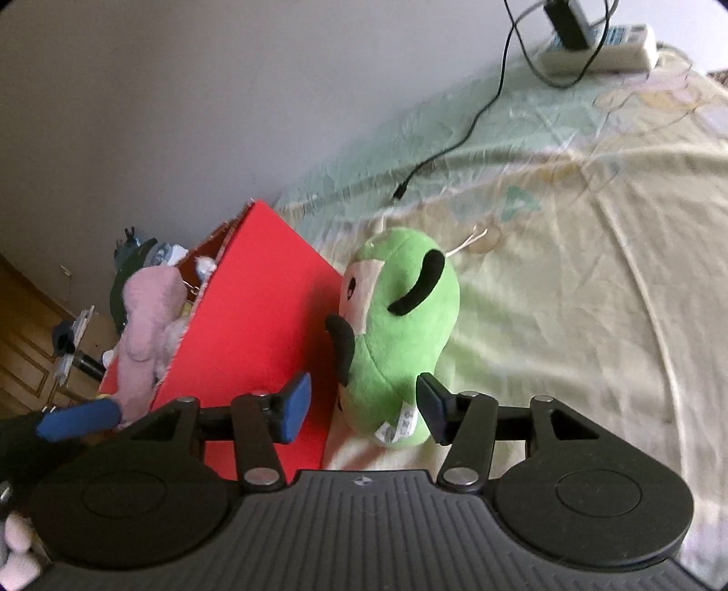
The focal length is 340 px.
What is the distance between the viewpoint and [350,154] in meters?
0.582

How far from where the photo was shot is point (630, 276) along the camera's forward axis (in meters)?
0.156

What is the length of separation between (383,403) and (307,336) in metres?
0.102

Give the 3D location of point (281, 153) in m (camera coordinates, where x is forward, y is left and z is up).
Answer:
(0.645, 0.173, 0.299)

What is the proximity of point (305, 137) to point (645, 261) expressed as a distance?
2.007 ft

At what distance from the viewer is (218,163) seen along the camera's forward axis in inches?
27.01

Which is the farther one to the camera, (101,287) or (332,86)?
(101,287)

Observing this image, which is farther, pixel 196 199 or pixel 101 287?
pixel 101 287

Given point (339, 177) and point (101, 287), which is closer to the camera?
point (339, 177)

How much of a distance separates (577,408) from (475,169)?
25.3 cm

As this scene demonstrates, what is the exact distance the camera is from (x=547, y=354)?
16.9 centimetres

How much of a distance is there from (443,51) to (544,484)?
0.579 m

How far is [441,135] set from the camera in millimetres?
408

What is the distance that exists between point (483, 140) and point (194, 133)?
61.7 cm

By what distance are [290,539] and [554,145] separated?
0.336m

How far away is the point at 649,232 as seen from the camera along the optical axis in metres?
0.157

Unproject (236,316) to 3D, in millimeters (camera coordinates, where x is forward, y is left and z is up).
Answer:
(203, 81, -11)

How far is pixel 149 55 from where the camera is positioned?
45.6 centimetres

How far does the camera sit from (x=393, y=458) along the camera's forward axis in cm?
19.1

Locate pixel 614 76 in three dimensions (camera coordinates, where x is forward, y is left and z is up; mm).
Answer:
(245, -285, 254)

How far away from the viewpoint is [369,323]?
0.582 ft

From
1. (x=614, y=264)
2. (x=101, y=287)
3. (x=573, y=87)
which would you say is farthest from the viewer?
(x=101, y=287)

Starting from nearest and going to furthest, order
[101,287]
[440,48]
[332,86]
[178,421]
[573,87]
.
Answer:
1. [178,421]
2. [573,87]
3. [440,48]
4. [332,86]
5. [101,287]
